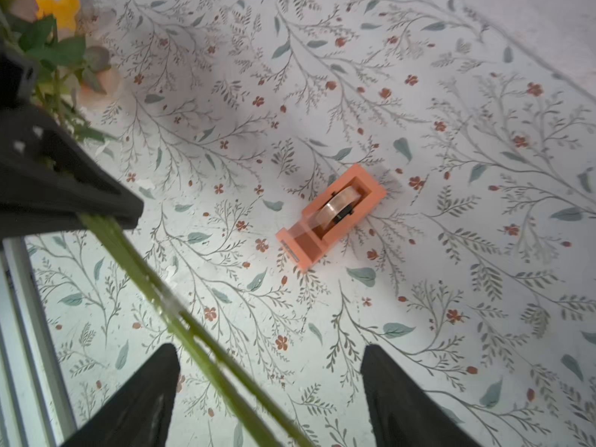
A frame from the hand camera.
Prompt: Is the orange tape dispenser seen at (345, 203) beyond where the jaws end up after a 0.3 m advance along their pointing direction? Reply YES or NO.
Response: NO

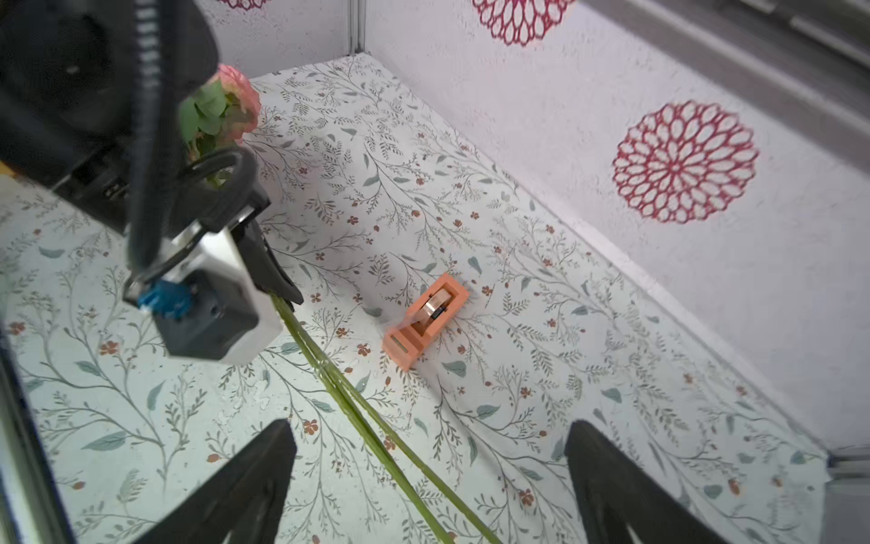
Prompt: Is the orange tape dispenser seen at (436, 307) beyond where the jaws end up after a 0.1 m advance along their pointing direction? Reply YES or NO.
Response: YES

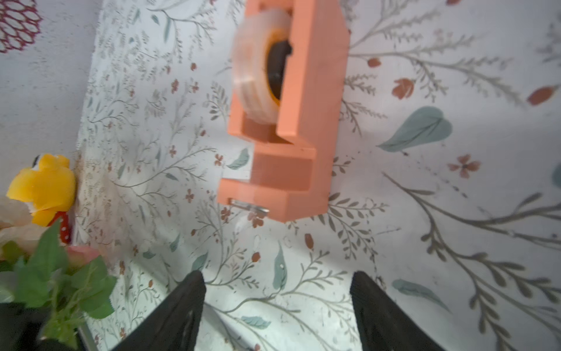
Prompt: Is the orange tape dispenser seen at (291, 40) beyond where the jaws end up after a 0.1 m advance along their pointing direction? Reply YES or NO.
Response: NO

